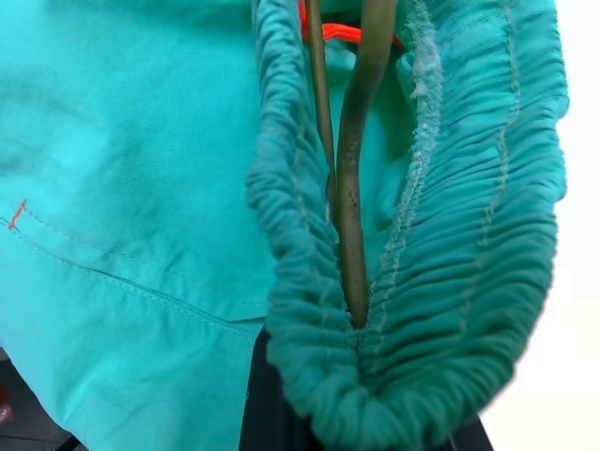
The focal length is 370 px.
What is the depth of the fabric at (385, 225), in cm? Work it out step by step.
Actual span ~ 5.5 cm
Edge pixels: (259, 225), (555, 225)
Apparent span = 555 - 259 = 296 px
Depth = focal length * actual span / apparent span = 370 * 5.5 / 296 = 6.9 cm
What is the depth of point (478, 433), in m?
0.063
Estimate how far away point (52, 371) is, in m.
0.128
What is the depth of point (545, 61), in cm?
7.7
